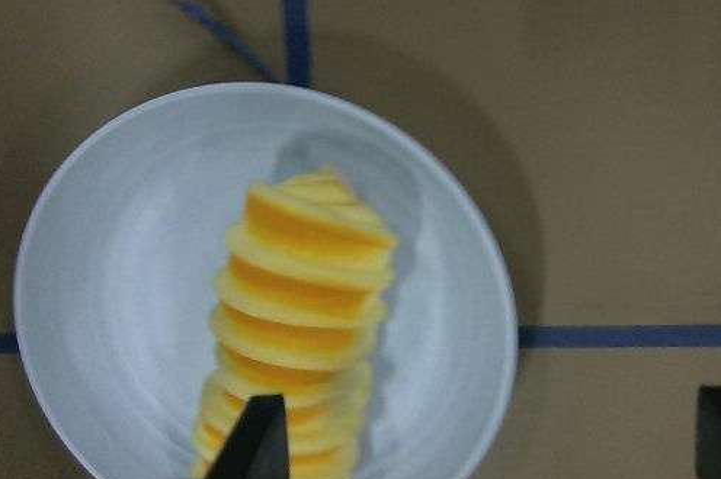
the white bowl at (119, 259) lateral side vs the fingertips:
Left.
